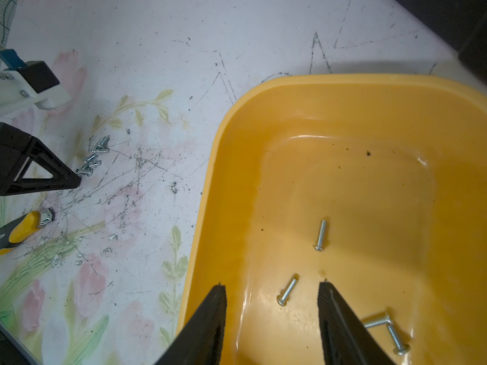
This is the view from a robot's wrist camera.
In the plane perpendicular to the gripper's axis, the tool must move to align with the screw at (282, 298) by 0.010 metres right and 0.074 metres down.
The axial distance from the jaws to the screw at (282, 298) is 0.050 metres.
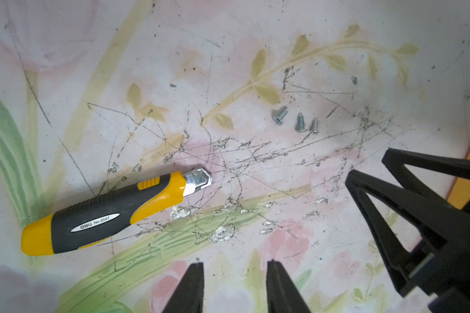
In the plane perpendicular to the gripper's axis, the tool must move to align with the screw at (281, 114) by 0.046 metres right and 0.022 metres up.
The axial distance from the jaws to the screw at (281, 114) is 0.148 metres.
